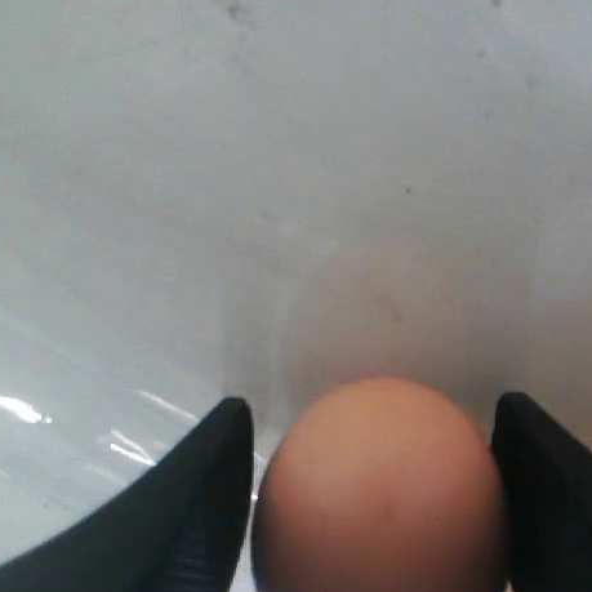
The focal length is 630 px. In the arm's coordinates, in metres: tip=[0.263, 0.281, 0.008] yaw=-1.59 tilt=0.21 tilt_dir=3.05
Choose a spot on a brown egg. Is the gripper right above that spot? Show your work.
Brown egg: pixel (377, 499)
Where the gripper would land: (376, 435)
Error right in the image ≈ 0.000 m
Error up in the image ≈ 0.013 m, ignoring height (the point only appears below the landing spot because of the viewpoint)
Image right, in the arm's axes = (cos(yaw), sin(yaw)) = (cos(-1.59), sin(-1.59)) = (-0.019, -1.000)
Image up, in the arm's axes = (-sin(yaw), cos(yaw)) = (1.000, -0.019)
Move = error right × image right + error up × image up = 0.000 × (-0.019, -1.000) + 0.013 × (1.000, -0.019) = (0.013, 0.000) m
Goal = tip + move = (0.263, 0.281) + (0.013, 0.000) = (0.276, 0.281) m
Distance to move = √(0.013² + 0.000²) = 0.013 m
Lined up (within 0.02 m)? 0.013 < 0.02, so yes
